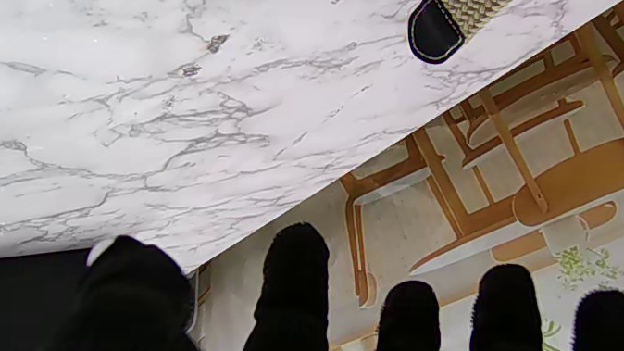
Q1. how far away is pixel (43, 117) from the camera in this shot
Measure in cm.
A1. Around 27.5 cm

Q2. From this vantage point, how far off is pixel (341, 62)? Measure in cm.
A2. Around 32.2 cm

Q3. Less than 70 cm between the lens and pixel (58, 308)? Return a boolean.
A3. True

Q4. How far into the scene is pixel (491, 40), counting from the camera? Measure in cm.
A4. Around 36.5 cm

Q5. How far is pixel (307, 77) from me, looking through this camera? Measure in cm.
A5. Around 32.6 cm

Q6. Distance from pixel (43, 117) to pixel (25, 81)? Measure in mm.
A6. Around 34 mm

